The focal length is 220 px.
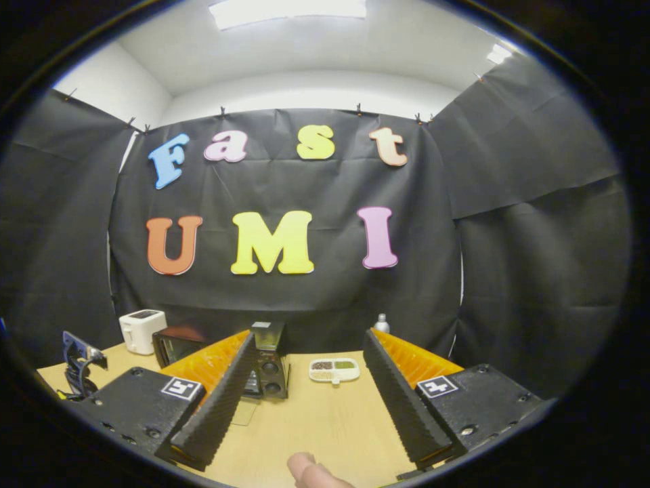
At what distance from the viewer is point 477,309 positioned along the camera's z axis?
758 mm

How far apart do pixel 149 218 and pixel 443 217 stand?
1425 mm

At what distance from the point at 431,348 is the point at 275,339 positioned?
31.90 inches

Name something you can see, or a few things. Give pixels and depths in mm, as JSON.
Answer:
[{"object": "oven", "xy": [264, 369], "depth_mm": 398}, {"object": "dish", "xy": [334, 369], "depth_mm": 595}]

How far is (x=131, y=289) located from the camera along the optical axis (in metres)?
0.717

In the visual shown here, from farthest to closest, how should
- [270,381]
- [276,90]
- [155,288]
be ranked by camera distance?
1. [276,90]
2. [155,288]
3. [270,381]

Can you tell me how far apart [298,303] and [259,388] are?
1.550ft

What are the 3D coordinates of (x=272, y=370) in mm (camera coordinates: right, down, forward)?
(-112, 322, 402)

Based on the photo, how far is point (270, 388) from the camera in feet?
1.296

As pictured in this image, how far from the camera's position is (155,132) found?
2.510 feet

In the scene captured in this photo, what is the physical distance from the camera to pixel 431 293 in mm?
899

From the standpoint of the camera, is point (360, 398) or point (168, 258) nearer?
point (360, 398)

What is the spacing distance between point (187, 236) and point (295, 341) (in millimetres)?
700

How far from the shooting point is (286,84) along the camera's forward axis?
122.7 centimetres

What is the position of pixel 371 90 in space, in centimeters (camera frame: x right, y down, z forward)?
(38.3, -131.2, 122.4)

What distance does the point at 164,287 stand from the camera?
772 mm

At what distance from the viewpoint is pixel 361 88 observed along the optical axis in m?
1.223

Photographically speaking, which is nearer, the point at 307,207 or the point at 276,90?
the point at 307,207
